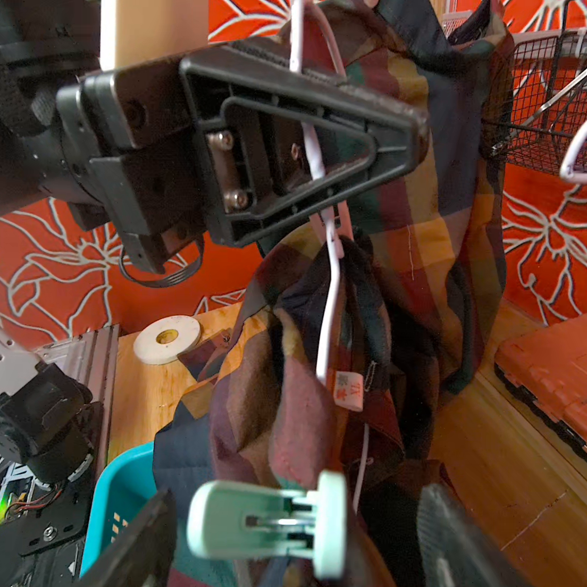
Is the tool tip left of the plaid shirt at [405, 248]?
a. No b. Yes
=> b.
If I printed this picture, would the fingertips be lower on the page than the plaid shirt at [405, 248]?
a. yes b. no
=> a.
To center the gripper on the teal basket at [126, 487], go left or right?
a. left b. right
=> a.
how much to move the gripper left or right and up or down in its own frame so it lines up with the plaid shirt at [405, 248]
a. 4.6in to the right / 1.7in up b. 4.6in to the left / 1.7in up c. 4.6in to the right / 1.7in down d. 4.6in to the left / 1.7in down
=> c.
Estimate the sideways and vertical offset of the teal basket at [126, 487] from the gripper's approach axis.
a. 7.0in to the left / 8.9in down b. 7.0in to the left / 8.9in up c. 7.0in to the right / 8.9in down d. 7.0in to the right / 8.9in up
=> a.
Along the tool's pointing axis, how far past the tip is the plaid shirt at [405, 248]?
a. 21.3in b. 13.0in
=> b.
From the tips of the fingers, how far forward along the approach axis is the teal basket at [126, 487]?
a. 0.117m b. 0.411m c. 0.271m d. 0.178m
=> d.
